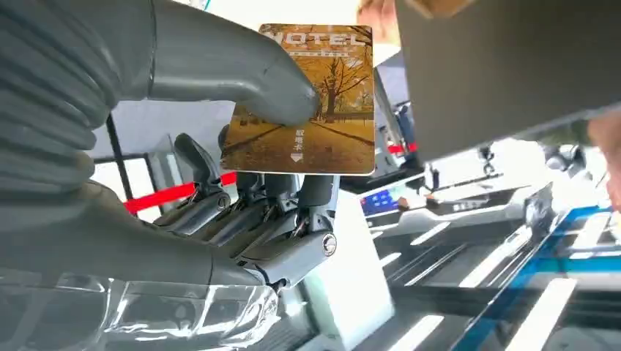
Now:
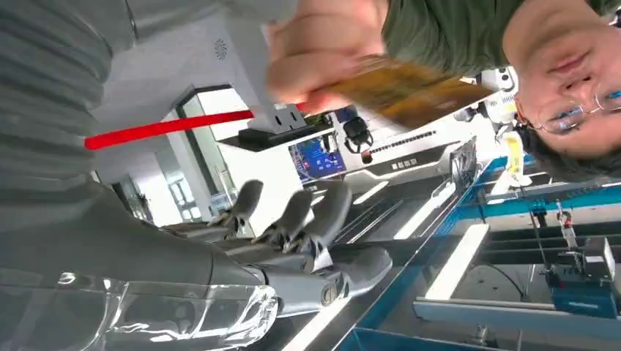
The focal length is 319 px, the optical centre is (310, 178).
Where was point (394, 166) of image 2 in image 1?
[456, 207]
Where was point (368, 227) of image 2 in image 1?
[429, 269]
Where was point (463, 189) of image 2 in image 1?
[539, 237]
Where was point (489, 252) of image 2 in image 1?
[579, 313]
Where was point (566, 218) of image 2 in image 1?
out of view
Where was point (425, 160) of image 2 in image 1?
[492, 203]
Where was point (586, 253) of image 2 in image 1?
out of view
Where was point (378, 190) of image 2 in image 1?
[439, 231]
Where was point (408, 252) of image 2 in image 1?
[479, 302]
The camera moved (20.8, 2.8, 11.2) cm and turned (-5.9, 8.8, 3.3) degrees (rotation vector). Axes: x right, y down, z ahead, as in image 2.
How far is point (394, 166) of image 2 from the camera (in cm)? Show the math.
Match in image 1: (456, 207)
Lens distortion: small
Without the rotation = (456, 207) rotated by (5.9, -8.8, -3.3) degrees = (400, 167)
Shift in x = 400 - 394 = 6 px, too small to triangulate
Depth ≈ 722.8 cm
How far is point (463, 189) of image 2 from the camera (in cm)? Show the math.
Match in image 1: (539, 237)
Lens distortion: small
Without the rotation = (539, 237) rotated by (5.9, -8.8, -3.3) degrees = (471, 189)
Shift in x = 471 - 463 = 8 px, too small to triangulate
Depth ≈ 474.8 cm
